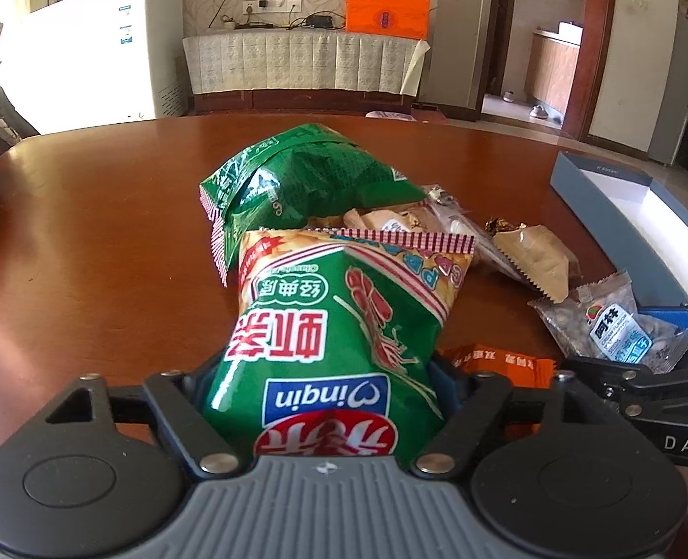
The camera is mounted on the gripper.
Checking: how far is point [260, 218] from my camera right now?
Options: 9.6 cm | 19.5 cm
19.5 cm
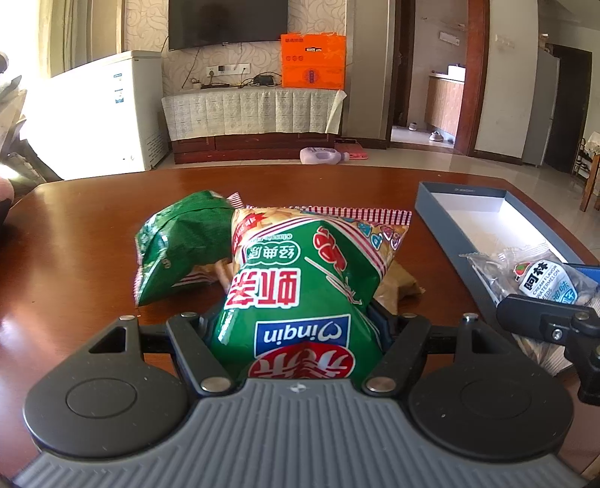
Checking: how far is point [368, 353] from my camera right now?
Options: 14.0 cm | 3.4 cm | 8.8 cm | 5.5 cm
8.8 cm
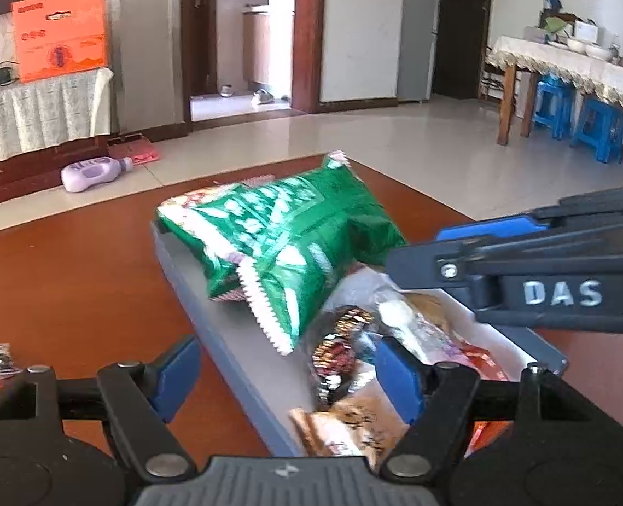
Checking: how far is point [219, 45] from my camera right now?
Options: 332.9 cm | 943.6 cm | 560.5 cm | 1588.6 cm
332.9 cm
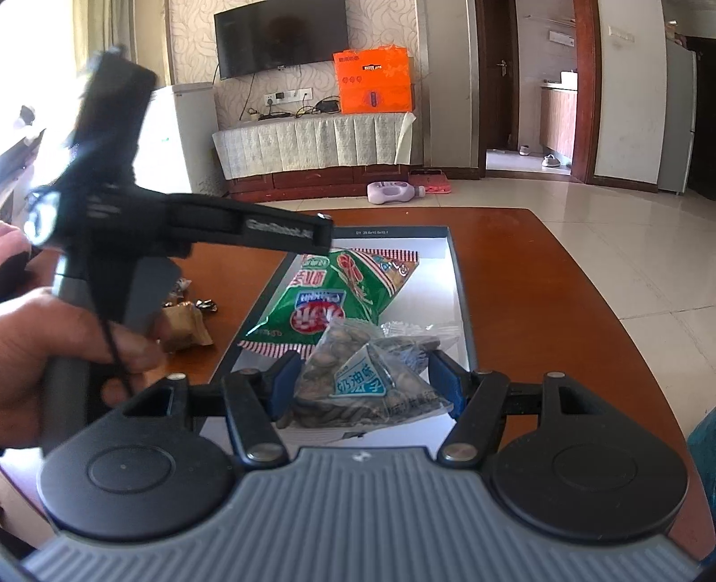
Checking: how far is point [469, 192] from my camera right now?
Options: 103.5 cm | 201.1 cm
201.1 cm
